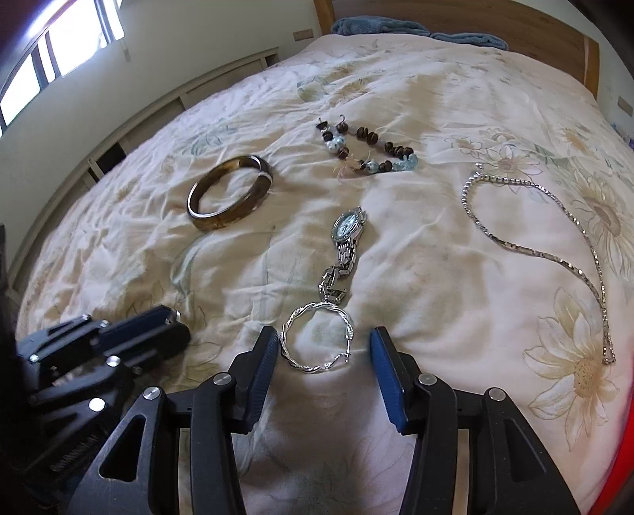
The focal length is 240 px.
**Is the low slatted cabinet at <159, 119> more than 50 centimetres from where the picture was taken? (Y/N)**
Y

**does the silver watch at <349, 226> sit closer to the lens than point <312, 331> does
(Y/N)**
N

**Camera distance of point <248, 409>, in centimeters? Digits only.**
6.7

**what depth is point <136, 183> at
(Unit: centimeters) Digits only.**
29.5

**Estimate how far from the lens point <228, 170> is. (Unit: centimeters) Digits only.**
19.2

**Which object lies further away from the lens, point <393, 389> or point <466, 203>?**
point <466, 203>

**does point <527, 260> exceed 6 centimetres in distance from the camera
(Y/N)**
Y

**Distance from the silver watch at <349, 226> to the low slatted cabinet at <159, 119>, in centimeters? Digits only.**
147.7

